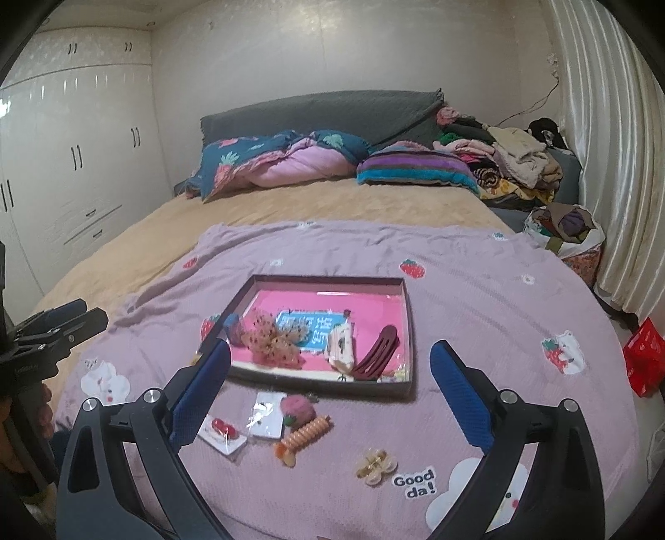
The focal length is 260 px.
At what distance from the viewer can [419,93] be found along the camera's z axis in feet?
5.465

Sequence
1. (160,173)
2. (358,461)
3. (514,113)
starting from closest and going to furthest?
(358,461), (514,113), (160,173)

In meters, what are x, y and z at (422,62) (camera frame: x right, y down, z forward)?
(0.797, -1.828, 1.546)

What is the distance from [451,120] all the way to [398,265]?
1728 millimetres

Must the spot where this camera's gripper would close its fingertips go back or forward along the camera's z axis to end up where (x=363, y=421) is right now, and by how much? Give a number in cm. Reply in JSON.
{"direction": "forward", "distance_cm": 14.1}

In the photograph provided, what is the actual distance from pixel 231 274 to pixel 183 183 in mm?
2280

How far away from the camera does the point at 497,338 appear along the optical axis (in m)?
0.340

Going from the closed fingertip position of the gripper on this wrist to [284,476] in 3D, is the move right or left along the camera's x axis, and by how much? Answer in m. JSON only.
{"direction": "left", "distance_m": 0.053}

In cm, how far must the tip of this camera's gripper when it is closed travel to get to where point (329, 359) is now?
23.5

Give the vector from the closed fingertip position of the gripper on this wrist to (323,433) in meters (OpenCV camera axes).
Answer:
(-0.010, 0.155, 0.133)

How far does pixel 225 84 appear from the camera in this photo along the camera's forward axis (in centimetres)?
183.5

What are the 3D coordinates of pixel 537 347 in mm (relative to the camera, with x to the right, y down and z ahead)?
(339, 122, 303)

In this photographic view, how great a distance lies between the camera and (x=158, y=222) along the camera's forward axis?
1.134 m

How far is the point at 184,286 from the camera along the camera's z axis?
518 millimetres

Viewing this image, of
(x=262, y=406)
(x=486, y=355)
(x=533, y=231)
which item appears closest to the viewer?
(x=262, y=406)

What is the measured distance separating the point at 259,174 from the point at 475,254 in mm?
1156

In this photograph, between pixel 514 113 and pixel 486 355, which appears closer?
pixel 486 355

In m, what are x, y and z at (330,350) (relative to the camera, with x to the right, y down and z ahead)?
(0.000, 0.108, 0.344)

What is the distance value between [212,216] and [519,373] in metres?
1.211

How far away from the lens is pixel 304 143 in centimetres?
134.3

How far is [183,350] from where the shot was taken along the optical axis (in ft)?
1.256

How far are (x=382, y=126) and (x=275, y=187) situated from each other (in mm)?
1098

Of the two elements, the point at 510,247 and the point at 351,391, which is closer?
the point at 351,391

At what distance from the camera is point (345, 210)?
909mm

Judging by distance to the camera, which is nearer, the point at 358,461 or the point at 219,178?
the point at 358,461

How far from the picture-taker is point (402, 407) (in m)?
0.281

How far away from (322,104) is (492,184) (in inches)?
57.49
